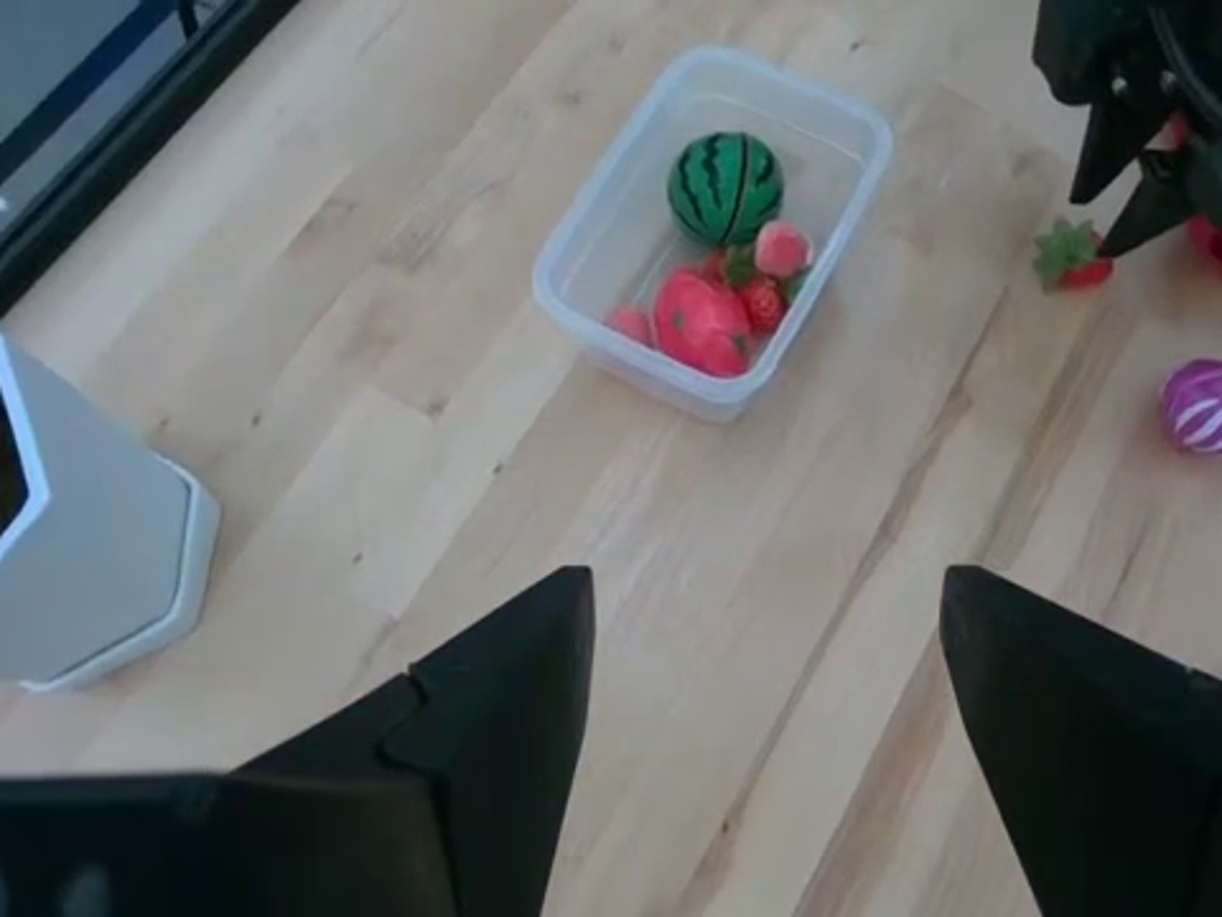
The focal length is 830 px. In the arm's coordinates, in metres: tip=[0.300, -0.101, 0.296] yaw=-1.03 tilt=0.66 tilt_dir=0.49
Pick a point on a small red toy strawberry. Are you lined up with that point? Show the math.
Small red toy strawberry: pixel (1070, 268)
Going straight down, the gripper lands at: (702, 699)
Error right in the image ≈ 0.202 m
Error up in the image ≈ 0.228 m
Image right, in the arm's axes = (cos(yaw), sin(yaw)) = (cos(-1.03), sin(-1.03)) = (0.515, -0.857)
Image up, in the arm's axes = (-sin(yaw), cos(yaw)) = (0.857, 0.515)
Move = error right × image right + error up × image up = 0.202 × (0.515, -0.857) + 0.228 × (0.857, 0.515) = (0.299, -0.056) m
Target = tip + move = (0.300, -0.101) + (0.299, -0.056) = (0.599, -0.157) m
Length of the move = √(0.299² + (-0.056)²) = 0.304 m
Lined up (within 0.02 m)? 0.304 ≥ 0.02, so no
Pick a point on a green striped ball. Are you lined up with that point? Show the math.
Green striped ball: pixel (726, 182)
Going straight down, the gripper lands at: (702, 699)
Error right in the image ≈ 0.011 m
Error up in the image ≈ 0.253 m
Image right, in the arm's axes = (cos(yaw), sin(yaw)) = (cos(-1.03), sin(-1.03)) = (0.515, -0.857)
Image up, in the arm's axes = (-sin(yaw), cos(yaw)) = (0.857, 0.515)
Move = error right × image right + error up × image up = 0.011 × (0.515, -0.857) + 0.253 × (0.857, 0.515) = (0.222, 0.121) m
Target = tip + move = (0.300, -0.101) + (0.222, 0.121) = (0.522, 0.020) m
Length of the move = √(0.222² + 0.121²) = 0.253 m
Lined up (within 0.02 m)? 0.253 ≥ 0.02, so no
